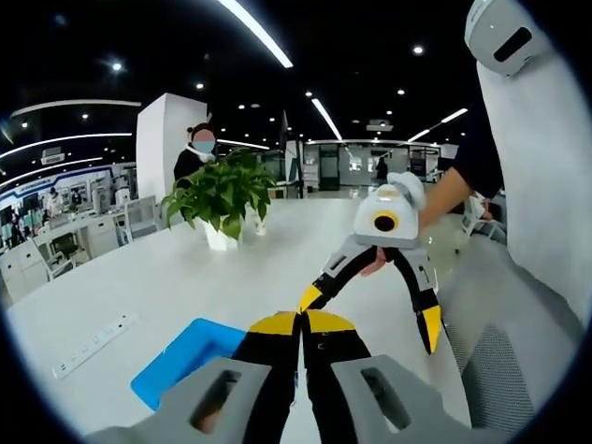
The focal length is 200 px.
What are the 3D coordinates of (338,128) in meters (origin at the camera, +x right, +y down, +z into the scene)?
(1.215, -2.723, 5.207)

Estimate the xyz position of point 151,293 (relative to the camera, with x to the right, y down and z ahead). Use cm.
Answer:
(-36.1, 17.6, 37.0)

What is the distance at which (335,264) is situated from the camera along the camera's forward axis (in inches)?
9.09

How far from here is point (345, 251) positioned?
0.24 metres

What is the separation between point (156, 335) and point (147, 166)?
3346 millimetres

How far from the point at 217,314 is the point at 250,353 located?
324 mm

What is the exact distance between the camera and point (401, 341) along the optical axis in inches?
9.20

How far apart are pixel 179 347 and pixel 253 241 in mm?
543

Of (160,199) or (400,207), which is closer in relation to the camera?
(400,207)

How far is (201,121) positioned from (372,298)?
3783 mm

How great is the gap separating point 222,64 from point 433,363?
3.39 meters

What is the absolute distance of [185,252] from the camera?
0.63 meters

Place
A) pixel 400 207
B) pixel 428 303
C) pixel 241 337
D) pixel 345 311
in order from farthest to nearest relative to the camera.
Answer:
pixel 345 311
pixel 241 337
pixel 400 207
pixel 428 303

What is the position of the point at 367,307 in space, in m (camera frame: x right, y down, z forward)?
(0.135, 0.162, 0.335)

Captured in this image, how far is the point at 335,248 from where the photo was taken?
0.64 meters

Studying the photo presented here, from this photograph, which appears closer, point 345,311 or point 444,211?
point 444,211

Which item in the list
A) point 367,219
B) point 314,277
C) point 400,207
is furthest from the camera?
point 314,277

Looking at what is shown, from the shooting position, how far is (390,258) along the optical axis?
0.721 ft

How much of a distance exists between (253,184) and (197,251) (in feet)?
1.05

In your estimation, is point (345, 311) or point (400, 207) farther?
point (345, 311)

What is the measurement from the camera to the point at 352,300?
1.186ft

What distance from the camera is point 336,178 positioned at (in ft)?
17.75

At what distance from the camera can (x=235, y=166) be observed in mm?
609
